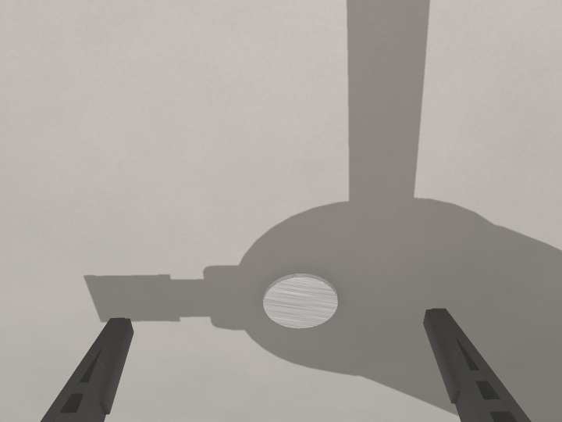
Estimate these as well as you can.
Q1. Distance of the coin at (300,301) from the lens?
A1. Around 5.5 inches.

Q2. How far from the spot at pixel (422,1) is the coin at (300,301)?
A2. Around 3.3 inches.

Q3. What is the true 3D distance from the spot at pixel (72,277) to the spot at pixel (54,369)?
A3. Around 1.9 inches.

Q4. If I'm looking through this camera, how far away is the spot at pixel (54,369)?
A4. Around 6.4 inches.

